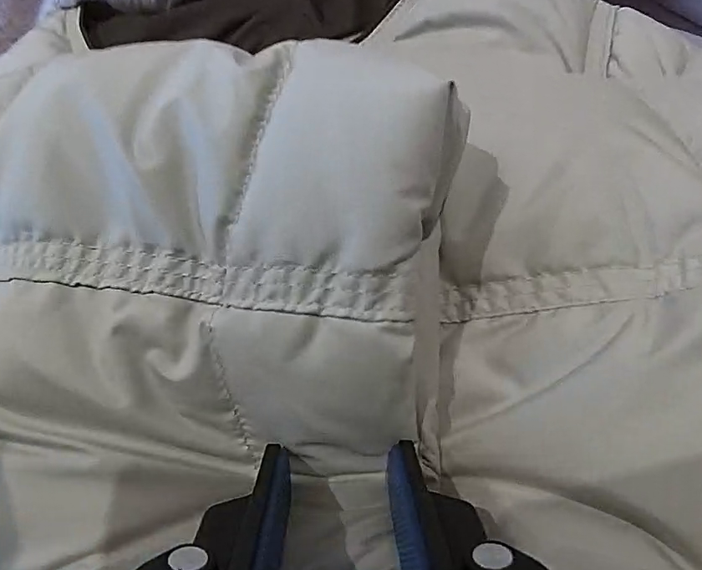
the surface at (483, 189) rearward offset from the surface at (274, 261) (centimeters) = 2.8
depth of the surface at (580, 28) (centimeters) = 18.6
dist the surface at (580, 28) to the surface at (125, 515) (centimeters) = 23.7
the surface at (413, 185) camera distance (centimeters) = 9.8
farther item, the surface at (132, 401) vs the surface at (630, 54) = surface at (630, 54)
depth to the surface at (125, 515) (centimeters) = 10.2
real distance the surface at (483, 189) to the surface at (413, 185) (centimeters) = 4.1
